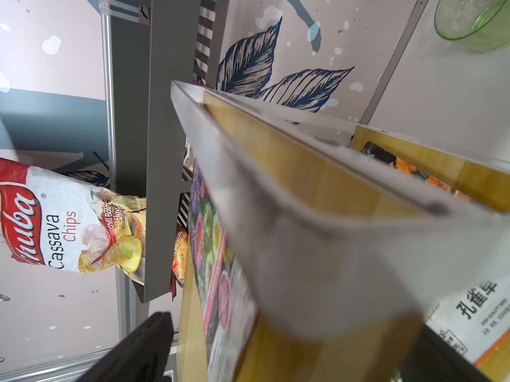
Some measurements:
1. If the end effector travels 0.4 m straight along where it's pointed, does it stop short of the green cup @ (488,25)?
no
2. Must the jaws be moved left so they line up with the green cup @ (488,25)?
no
3. Robot, how far up or down in your own frame do you need to shift to line up with the green cup @ (488,25)? Answer in a sentence.
In the tool frame, the up-or-down offset from the tool line to the green cup @ (488,25) is 0.123 m up.
